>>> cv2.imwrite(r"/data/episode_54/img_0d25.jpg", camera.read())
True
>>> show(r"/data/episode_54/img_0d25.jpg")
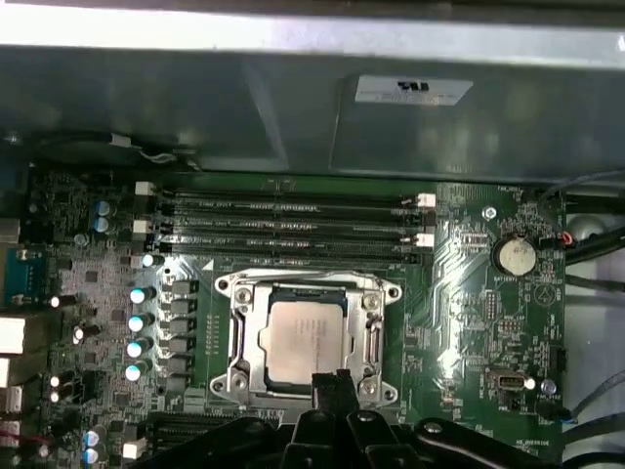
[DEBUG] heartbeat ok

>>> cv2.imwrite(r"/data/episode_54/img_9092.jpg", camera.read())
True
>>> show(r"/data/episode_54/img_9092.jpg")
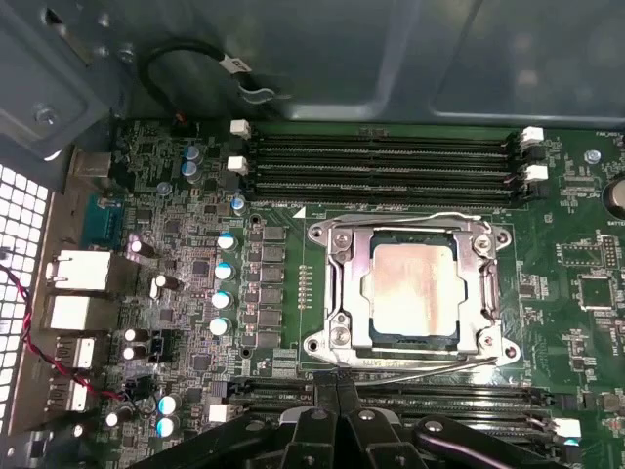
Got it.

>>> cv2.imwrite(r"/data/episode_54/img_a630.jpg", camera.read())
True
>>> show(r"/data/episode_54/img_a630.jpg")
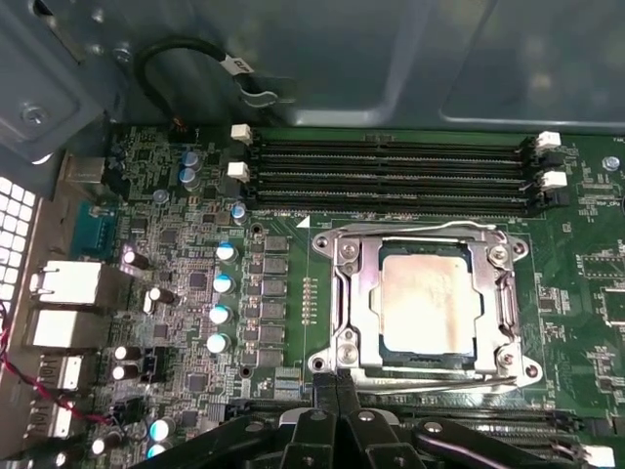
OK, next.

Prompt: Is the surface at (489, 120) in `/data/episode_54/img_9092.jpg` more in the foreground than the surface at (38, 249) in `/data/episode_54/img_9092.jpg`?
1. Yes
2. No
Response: 2

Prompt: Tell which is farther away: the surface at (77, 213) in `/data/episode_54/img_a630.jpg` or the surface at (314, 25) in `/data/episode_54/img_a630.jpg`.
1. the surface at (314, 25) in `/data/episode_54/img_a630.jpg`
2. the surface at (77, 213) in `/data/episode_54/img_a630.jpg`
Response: 2

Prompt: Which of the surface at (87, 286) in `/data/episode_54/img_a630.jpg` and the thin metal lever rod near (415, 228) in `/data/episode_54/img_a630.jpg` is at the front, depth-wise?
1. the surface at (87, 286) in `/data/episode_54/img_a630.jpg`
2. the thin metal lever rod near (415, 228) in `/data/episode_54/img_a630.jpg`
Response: 1

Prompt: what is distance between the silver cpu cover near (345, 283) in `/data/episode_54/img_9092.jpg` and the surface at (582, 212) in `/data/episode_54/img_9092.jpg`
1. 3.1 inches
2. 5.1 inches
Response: 2

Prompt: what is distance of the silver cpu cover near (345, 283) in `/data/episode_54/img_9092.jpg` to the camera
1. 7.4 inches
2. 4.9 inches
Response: 1

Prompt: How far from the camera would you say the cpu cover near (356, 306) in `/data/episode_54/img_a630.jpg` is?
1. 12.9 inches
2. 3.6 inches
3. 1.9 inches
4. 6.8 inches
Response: 4

